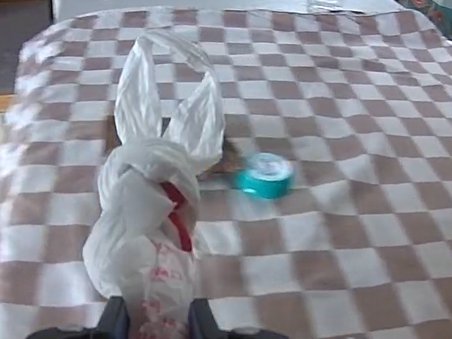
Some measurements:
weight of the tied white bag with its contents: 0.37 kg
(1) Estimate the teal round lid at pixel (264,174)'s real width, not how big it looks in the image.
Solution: 46 mm
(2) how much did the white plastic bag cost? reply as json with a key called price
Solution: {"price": "can't tell from the photo"}
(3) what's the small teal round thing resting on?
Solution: the checkered cloth
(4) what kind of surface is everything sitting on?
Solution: it's a surface covered with a brown and white checkered cloth.
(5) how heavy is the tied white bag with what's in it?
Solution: the tied white bag weighs 0.37 kg with its contents.
